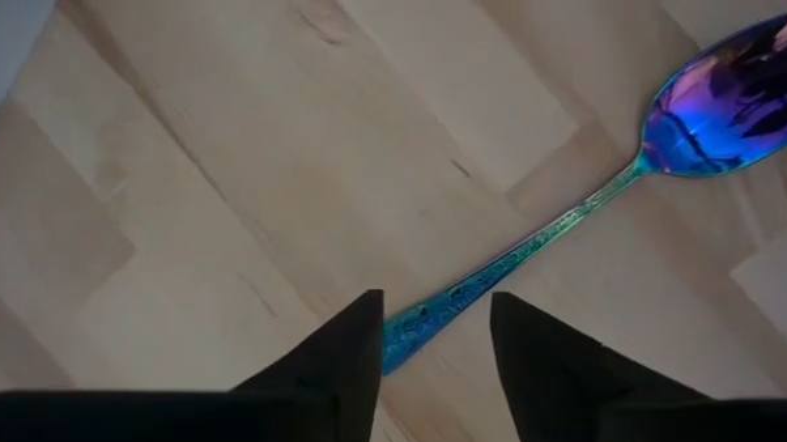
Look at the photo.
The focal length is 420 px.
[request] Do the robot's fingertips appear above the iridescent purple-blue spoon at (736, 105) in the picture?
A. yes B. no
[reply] B.
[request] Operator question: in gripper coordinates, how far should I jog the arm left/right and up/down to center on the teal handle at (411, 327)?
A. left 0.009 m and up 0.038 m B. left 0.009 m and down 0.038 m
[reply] B.
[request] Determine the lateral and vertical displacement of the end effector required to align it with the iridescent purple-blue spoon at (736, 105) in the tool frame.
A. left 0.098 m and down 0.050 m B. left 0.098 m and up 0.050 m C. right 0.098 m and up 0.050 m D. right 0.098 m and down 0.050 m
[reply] C.
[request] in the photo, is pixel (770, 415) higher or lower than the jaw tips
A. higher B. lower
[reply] B.
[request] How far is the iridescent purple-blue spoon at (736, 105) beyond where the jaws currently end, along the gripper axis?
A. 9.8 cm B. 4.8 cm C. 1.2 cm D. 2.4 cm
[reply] B.
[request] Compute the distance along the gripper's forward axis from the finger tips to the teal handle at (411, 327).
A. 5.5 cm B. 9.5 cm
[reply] A.
